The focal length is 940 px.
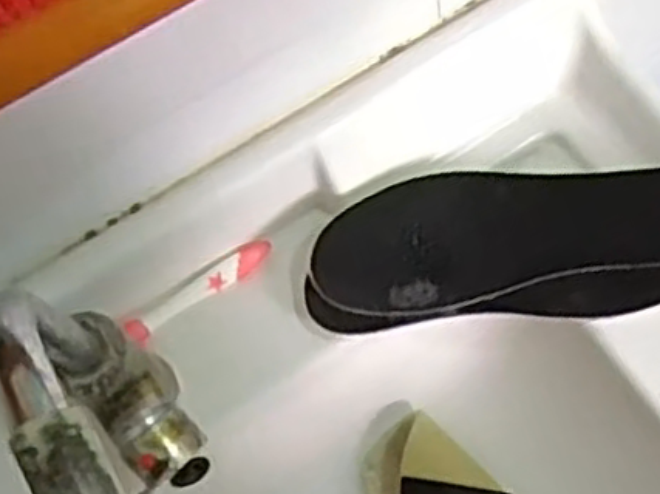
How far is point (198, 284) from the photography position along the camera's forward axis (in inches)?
26.43

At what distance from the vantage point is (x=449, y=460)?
71.0 centimetres

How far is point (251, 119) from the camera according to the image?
2.040 feet

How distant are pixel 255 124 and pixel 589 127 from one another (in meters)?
0.239

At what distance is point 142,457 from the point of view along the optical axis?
0.569m

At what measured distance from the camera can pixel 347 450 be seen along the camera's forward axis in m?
0.743

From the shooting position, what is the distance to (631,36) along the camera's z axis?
113.8cm

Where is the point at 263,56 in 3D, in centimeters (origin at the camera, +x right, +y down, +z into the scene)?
(-3.6, -11.4, 59.6)

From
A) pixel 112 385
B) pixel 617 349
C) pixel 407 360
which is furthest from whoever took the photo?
pixel 407 360

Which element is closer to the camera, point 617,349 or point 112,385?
point 112,385

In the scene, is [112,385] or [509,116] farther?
[509,116]

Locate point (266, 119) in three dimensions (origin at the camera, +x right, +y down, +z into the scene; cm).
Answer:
(-3.7, -8.0, 62.7)

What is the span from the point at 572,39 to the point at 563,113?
0.176 feet

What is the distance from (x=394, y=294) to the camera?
0.654 m

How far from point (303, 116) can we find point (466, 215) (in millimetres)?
128

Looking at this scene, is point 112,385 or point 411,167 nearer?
point 112,385

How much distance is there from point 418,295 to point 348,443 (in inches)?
6.28

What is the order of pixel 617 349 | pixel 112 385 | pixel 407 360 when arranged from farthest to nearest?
pixel 407 360
pixel 617 349
pixel 112 385

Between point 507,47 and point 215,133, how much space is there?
21.4cm

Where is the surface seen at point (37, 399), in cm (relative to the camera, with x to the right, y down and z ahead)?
(-11.5, 6.3, 40.3)

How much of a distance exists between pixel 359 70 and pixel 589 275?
0.683 ft

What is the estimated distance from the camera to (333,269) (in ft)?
2.148

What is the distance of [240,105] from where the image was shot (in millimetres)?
613
